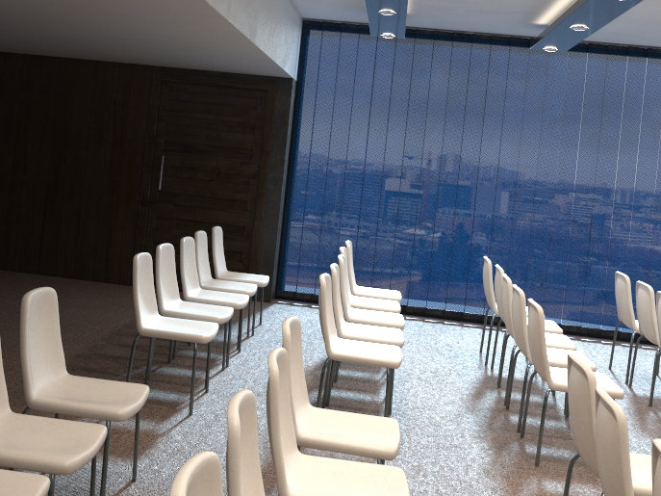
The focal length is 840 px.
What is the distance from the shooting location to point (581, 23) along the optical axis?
6.78m

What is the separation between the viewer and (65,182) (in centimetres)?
932

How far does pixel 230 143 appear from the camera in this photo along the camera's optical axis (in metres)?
9.17

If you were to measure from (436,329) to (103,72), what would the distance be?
15.0 ft

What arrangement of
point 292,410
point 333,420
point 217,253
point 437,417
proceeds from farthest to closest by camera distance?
point 217,253, point 437,417, point 333,420, point 292,410

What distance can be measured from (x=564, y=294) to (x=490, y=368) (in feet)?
7.44

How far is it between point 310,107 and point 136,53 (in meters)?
2.13

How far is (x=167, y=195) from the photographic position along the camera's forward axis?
9.30m

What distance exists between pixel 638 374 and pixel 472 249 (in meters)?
2.18

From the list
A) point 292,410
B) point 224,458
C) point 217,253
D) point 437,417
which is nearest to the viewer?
point 292,410

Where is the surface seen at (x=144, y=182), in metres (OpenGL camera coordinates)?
(-2.06, 0.72, -9.25)

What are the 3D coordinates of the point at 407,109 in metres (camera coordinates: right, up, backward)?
(0.85, 1.53, -9.22)

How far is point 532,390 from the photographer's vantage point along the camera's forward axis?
6.77m

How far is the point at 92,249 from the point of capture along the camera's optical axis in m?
9.36

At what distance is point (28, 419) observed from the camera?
339 centimetres

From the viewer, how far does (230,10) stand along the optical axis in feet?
17.8

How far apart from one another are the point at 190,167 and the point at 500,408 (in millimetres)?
4576

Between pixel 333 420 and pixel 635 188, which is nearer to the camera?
pixel 333 420

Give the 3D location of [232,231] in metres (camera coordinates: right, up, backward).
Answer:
(-1.08, 0.18, -9.29)

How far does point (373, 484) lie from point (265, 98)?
6453 millimetres

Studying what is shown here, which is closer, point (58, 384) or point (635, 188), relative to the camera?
point (58, 384)

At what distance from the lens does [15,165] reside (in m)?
9.33

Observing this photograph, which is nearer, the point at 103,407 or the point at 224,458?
the point at 103,407
